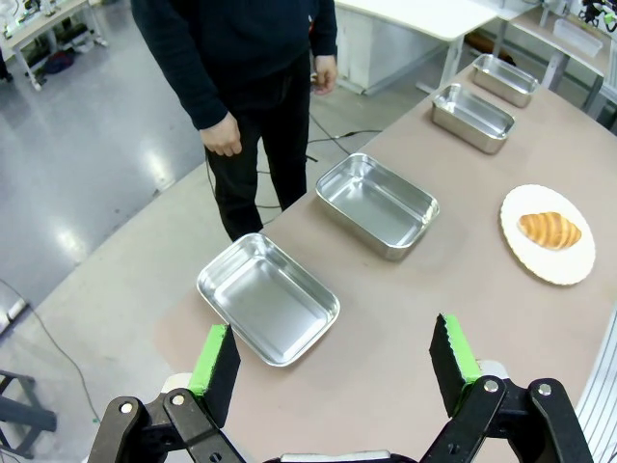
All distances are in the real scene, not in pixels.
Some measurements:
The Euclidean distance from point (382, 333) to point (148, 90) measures 2726mm.
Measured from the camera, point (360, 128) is 2016mm away.
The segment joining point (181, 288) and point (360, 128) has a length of 1348mm.
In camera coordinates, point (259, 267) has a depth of 541mm.
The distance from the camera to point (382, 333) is 483mm.
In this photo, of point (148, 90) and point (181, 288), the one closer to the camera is point (181, 288).
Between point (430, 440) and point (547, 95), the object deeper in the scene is point (547, 95).
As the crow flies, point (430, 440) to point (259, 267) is 360mm.
